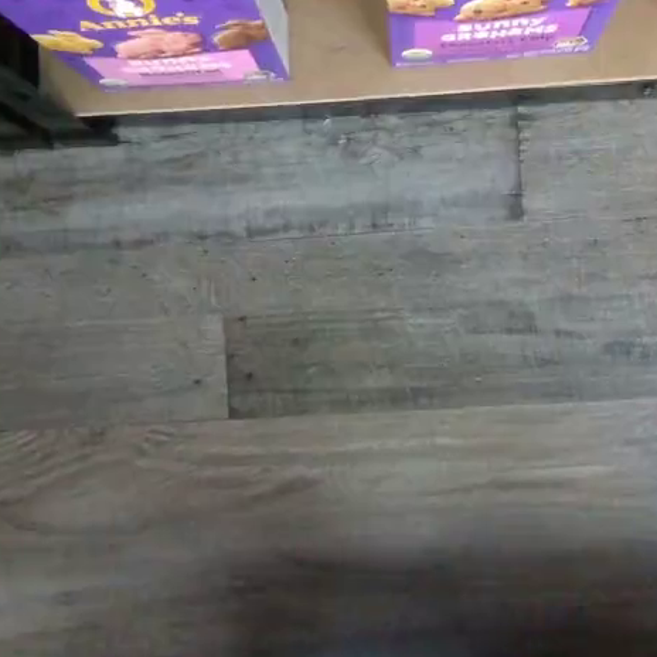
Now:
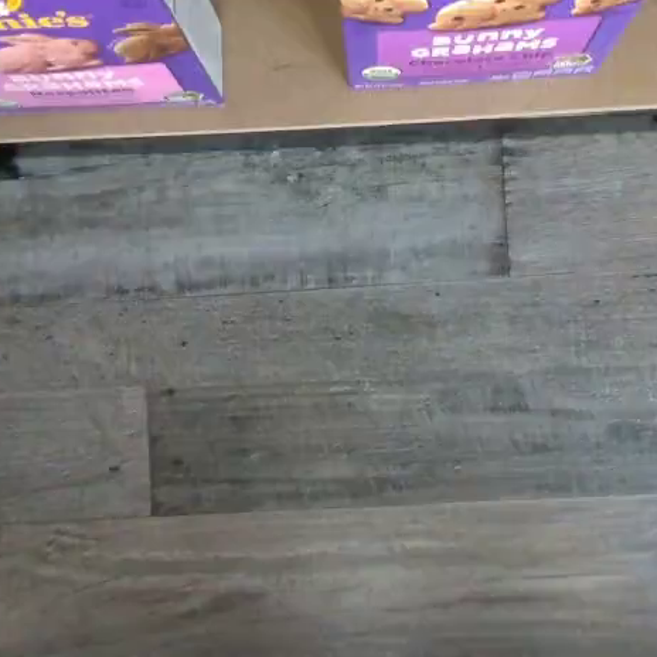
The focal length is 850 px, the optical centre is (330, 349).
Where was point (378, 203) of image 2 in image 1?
[414, 161]
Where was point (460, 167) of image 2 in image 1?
[482, 131]
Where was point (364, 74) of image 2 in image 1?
[403, 55]
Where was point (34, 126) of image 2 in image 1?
[138, 100]
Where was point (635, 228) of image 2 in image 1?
[627, 180]
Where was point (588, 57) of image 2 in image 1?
[584, 39]
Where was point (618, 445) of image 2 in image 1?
[611, 359]
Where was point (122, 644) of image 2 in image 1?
[206, 521]
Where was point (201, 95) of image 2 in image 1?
[273, 74]
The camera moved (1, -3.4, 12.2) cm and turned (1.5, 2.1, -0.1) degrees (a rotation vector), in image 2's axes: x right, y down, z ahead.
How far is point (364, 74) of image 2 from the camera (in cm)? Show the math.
In image 1: (403, 55)
Lens distortion: small
Without the rotation = (403, 55) rotated by (-1.5, -2.1, 0.1) degrees = (372, 80)
Shift in x = 372 - 364 = 8 px, too small to triangulate
Depth by eye ≈ 46.3 cm
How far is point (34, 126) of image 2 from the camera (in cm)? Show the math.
In image 1: (138, 100)
Lens distortion: small
Without the rotation = (138, 100) rotated by (-1.5, -2.1, 0.1) degrees = (107, 122)
Shift in x = 107 - 34 = 73 px
Pixels from centre = 107 - 330 = -223 px
Depth = (focal length * move right - pixels from centre * move ahead) / shift = (850 * 1 - (-223) * 12.2) / 73 = (850 - (-2720.6)) / 73 = 3570.6 / 73 = 48.9 cm
